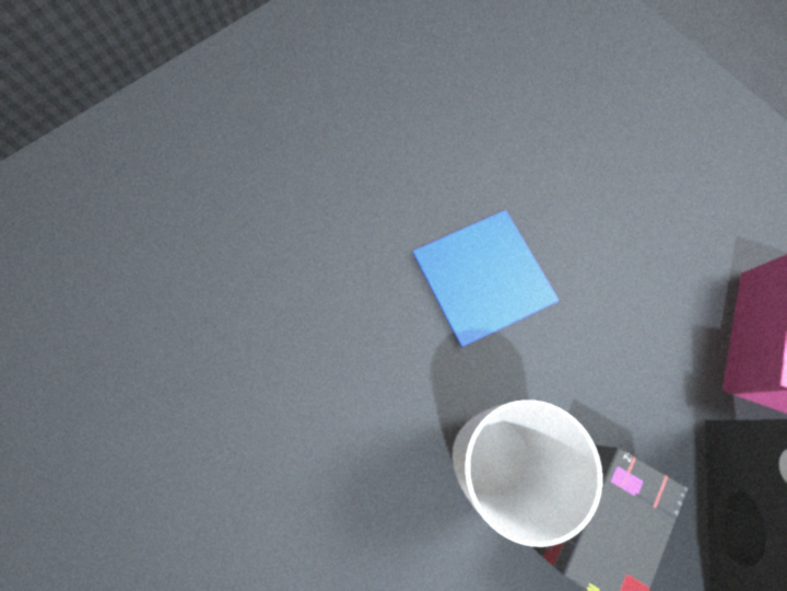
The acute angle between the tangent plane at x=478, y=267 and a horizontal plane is 0 degrees.
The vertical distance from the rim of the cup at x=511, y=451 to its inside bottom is 9 centimetres.
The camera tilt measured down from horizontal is 74 degrees.
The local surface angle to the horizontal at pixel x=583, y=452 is 89 degrees.
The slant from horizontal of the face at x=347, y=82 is 0 degrees.
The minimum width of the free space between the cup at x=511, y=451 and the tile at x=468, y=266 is 5 centimetres.
